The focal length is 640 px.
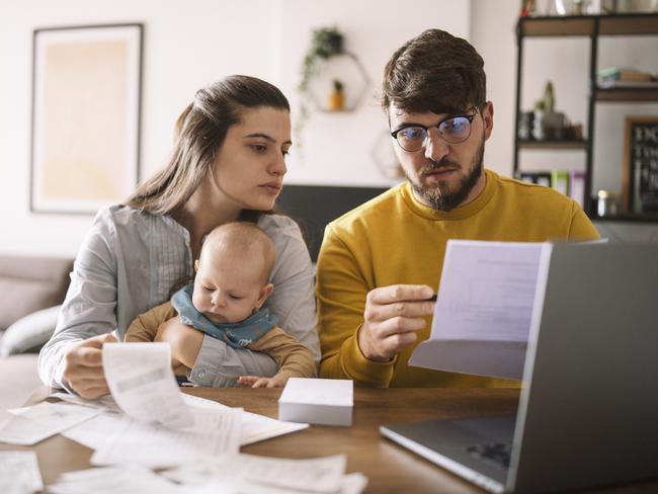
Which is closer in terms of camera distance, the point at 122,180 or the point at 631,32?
the point at 631,32

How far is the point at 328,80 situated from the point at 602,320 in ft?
9.89

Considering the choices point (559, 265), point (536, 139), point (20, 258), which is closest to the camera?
point (559, 265)

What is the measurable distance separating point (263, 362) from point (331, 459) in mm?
617

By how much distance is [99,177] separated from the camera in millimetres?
4066

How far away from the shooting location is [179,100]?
394 centimetres

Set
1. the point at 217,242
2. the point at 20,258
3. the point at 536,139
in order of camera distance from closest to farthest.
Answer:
the point at 217,242 < the point at 536,139 < the point at 20,258

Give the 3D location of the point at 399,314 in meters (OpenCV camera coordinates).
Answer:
(0.11, 0.11, 1.01)

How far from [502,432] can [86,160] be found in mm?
3755

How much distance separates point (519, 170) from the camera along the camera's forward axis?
3307mm

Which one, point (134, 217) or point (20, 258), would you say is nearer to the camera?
point (134, 217)

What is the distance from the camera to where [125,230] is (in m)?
1.46

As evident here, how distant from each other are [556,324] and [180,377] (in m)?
0.99

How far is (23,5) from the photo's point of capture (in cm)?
414

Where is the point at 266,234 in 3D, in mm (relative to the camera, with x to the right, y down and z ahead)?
(-150, -30, 1532)

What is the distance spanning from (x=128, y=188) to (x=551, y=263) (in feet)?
12.3

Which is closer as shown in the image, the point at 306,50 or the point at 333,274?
the point at 333,274

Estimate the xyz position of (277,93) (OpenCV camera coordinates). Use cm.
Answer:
(-12, -37, 155)

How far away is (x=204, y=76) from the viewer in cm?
388

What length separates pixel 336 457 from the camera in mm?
794

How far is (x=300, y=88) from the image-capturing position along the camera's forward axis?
3488 mm

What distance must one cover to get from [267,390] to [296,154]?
8.36 feet

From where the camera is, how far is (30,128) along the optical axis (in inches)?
164
